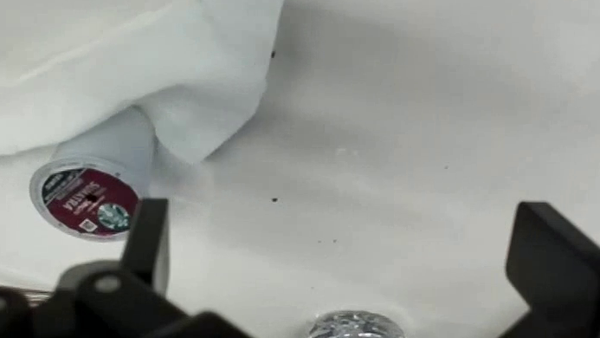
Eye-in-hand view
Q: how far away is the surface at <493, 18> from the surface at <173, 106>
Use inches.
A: 5.2 inches
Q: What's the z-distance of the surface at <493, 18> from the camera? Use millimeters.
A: 259 millimeters
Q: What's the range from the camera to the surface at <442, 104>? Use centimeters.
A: 28.3 centimeters
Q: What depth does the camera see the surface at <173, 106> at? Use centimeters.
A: 25.9 centimeters
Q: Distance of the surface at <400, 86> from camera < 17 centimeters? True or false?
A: false
